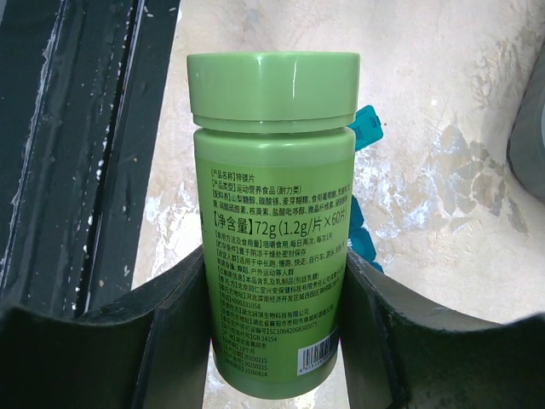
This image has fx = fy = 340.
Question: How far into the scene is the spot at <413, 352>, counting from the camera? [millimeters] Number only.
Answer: 63

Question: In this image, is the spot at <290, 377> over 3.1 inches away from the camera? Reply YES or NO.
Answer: YES

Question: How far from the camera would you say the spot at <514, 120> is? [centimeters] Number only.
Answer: 30.9

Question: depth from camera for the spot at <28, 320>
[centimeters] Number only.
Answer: 3.8

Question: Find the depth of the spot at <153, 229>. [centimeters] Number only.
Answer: 28.6

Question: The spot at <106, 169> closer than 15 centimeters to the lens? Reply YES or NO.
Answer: NO

